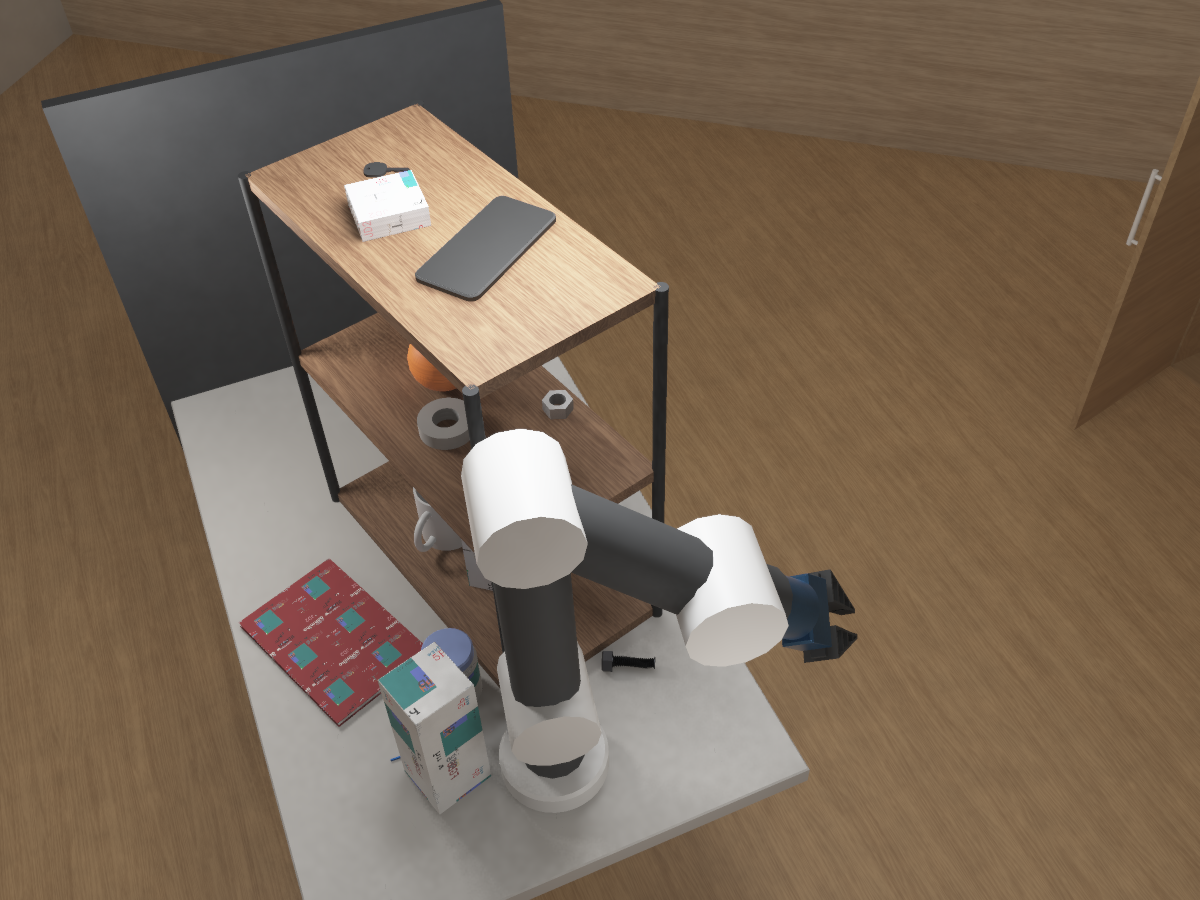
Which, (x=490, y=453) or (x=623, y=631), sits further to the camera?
(x=623, y=631)

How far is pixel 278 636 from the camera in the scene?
1.555m

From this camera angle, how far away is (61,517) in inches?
102.24

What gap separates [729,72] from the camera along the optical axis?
11.334 ft

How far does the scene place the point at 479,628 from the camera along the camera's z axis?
154.7 cm

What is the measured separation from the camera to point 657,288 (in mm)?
1175

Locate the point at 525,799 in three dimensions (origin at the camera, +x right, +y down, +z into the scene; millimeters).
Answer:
(-85, 401, 1379)

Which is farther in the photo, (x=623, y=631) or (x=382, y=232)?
(x=623, y=631)

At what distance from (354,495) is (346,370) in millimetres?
269

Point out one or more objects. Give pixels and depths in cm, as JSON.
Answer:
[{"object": "nut", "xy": [557, 399], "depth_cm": 144.1}, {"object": "box", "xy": [387, 205], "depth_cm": 123.7}]

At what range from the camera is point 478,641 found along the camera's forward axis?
1.533 m

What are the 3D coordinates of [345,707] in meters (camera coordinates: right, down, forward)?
(-0.313, 0.317, 1.481)

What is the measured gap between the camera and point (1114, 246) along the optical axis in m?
3.135

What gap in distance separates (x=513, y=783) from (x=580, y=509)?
0.460 meters

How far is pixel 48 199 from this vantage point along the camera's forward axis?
341.0cm

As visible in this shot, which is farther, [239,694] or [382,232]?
[239,694]

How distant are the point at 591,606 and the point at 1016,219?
2168mm

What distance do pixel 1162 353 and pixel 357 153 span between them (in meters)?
2.088
